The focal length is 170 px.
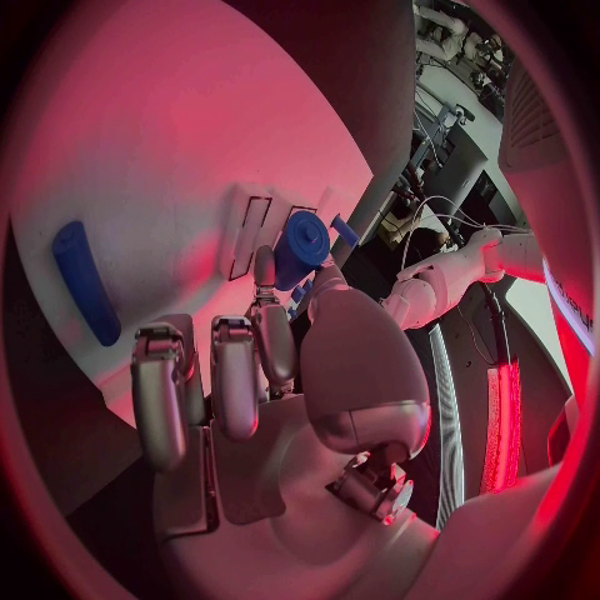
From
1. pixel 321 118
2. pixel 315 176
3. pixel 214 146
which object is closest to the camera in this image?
pixel 214 146

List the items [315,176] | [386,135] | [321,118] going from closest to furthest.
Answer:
1. [321,118]
2. [315,176]
3. [386,135]

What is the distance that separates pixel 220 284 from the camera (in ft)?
0.438

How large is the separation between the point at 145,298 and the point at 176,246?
0.032m

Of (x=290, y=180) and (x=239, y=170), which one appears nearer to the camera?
(x=239, y=170)

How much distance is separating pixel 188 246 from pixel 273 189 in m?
0.067

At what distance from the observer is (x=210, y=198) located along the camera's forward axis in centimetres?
7.9

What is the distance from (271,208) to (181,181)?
2.27 inches

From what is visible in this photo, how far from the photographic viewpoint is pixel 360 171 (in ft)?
0.691

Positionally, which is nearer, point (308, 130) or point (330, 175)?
point (308, 130)

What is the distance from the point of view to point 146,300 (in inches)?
3.08

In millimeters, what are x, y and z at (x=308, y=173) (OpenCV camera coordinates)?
(11, -87, 130)

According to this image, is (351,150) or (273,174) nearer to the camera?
(273,174)

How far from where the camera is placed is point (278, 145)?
0.090 metres

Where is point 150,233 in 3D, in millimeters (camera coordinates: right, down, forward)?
(-70, -26, 61)

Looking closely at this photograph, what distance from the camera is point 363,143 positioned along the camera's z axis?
166 millimetres

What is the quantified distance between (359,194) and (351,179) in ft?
0.236

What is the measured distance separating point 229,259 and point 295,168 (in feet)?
0.245

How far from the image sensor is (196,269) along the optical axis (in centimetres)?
10.2

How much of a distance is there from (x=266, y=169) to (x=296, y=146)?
0.091ft

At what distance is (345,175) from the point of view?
18.2 cm

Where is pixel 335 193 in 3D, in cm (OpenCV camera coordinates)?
(5.0, -10.5, 19.0)

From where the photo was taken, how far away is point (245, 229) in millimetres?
101
